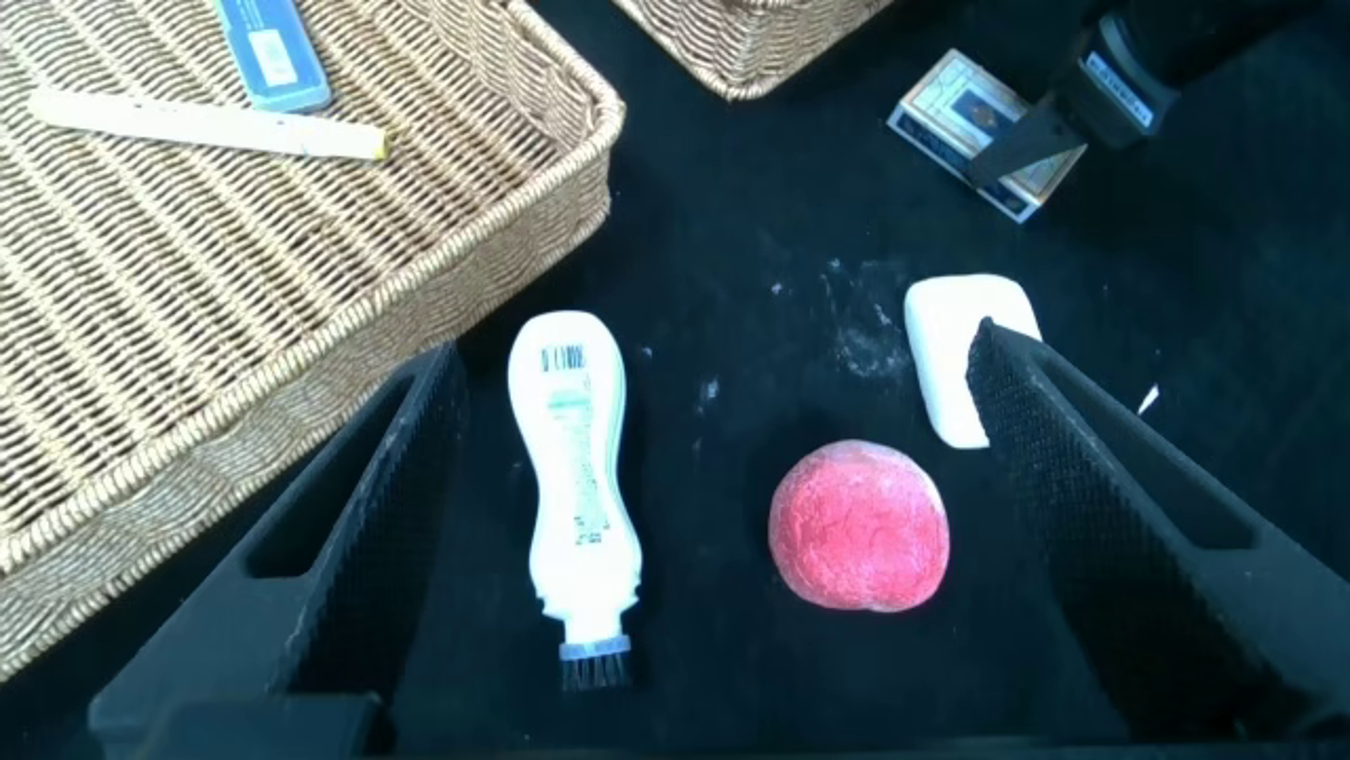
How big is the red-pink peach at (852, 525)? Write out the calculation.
Physical size ≈ 6.7 cm
Edge pixels: (768, 525), (948, 525)
Size in pixels = 948 − 768 = 180 px
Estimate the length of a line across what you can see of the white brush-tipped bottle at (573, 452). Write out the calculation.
Physical size ≈ 14.6 cm
Edge pixels: (560, 313), (595, 685)
Size in pixels = √((595 − 560)² + (685 − 313)²) = 374 px
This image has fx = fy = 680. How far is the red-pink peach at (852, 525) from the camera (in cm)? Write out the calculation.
Depth = focal length × physical size / size in pixels = 680 × 6.7 / 180 = 25.3 cm
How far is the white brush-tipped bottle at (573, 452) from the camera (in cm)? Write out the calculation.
Depth = focal length × physical size / size in pixels = 680 × 14.6 / 374 = 26.5 cm
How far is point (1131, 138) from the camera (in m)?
0.30
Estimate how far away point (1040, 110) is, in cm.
31.9
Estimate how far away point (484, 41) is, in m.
0.34
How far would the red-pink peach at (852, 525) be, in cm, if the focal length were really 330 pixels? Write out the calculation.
Depth = focal length × physical size / size in pixels = 330 × 6.7 / 180 = 12.3 cm
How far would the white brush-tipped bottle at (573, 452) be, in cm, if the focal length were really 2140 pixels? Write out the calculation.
Depth = focal length × physical size / size in pixels = 2140 × 14.6 / 374 = 83.5 cm
